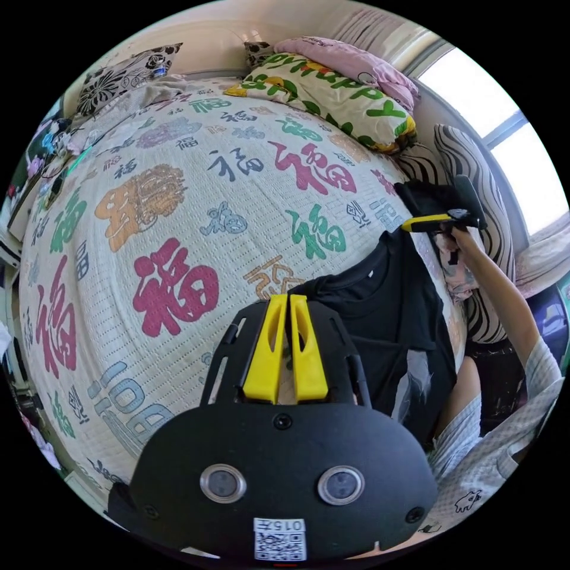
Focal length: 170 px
Query: Checking: how far is the surface at [320, 267] from my camera right now?
A) 17.8 in B) 3.9 in C) 10.7 in D) 6.4 in
Result: C) 10.7 in
Query: Depth estimate for the surface at [261, 158], please.
A) 1.7 in B) 3.2 in C) 12.0 in D) 6.2 in
Result: C) 12.0 in
Query: Between the surface at [363, 161] and the surface at [398, 278], which is nearer the lens?
A) the surface at [398, 278] B) the surface at [363, 161]
Result: A) the surface at [398, 278]
Query: How far is the surface at [412, 292] from me, looking through this camera?
A) 6.0 in B) 13.2 in
Result: B) 13.2 in
